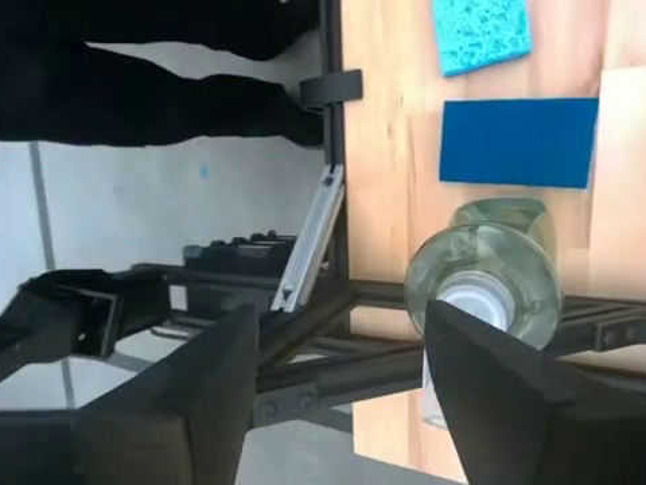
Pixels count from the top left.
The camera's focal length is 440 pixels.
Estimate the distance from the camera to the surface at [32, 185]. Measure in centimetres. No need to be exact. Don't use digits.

One hundred ninety-two centimetres.

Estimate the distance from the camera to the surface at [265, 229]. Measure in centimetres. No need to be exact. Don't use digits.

One hundred forty-two centimetres.

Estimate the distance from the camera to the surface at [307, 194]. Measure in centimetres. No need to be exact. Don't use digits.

One hundred thirty-three centimetres.

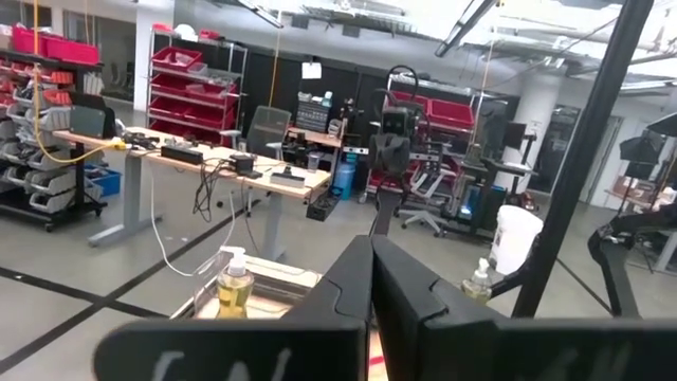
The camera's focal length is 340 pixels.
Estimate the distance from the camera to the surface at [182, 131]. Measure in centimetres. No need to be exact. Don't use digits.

Four hundred ninety-nine centimetres.

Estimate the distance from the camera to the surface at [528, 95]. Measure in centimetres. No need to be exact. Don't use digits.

Four hundred sixty-four centimetres.

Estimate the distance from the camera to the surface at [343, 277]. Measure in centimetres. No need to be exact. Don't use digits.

Eight centimetres.

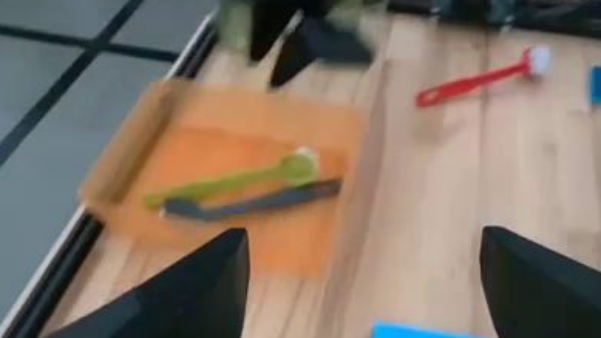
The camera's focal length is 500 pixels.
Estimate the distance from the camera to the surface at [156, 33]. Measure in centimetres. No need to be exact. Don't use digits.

Two hundred nineteen centimetres.

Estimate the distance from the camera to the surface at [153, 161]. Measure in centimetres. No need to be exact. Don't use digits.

Sixty centimetres.

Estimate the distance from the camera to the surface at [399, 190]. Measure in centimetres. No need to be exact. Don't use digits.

Fifty-six centimetres.

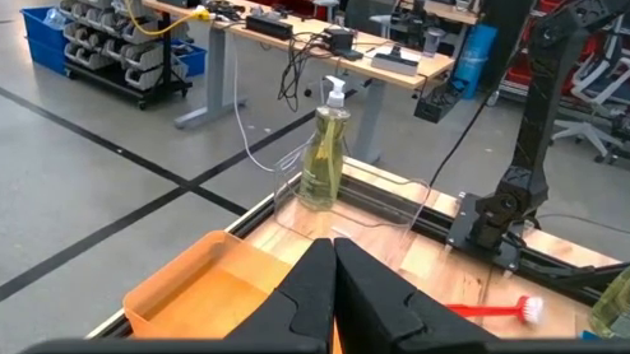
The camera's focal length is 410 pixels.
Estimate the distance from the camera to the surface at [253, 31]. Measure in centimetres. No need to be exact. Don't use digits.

Two hundred twenty-three centimetres.

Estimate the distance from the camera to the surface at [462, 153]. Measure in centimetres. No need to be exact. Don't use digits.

Three hundred twenty centimetres.

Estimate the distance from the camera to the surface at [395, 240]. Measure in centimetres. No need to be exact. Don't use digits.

Seventy-seven centimetres.

